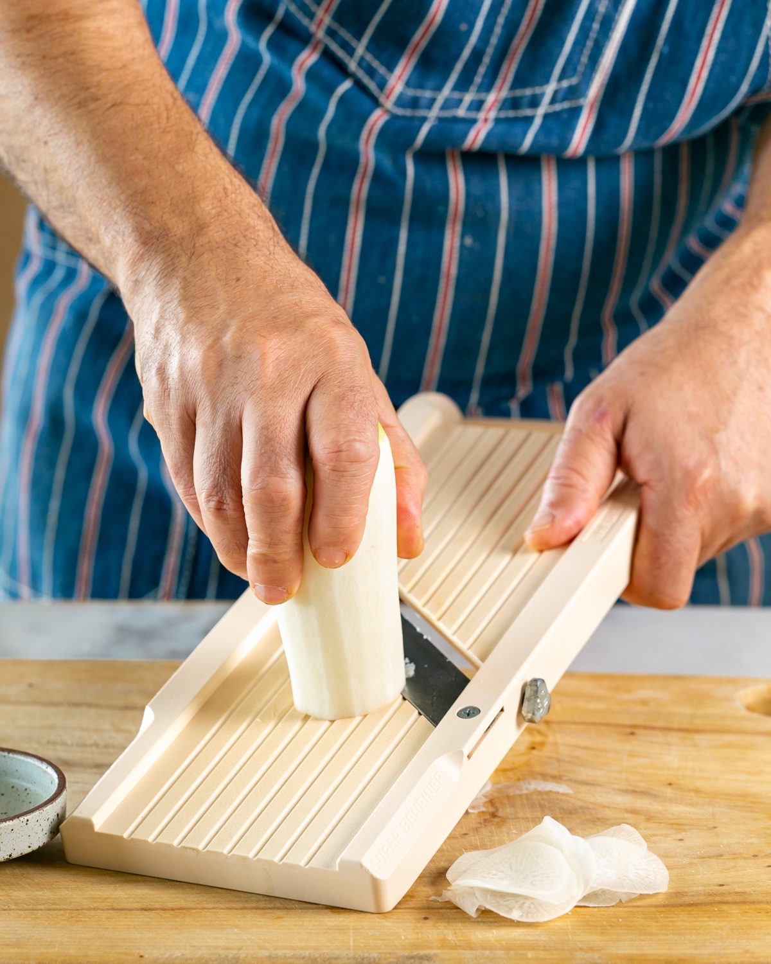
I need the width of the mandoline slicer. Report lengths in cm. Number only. 11.2
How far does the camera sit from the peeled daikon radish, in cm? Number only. 62.7
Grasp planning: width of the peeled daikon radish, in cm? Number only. 4.5
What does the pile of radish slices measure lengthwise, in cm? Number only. 7.8
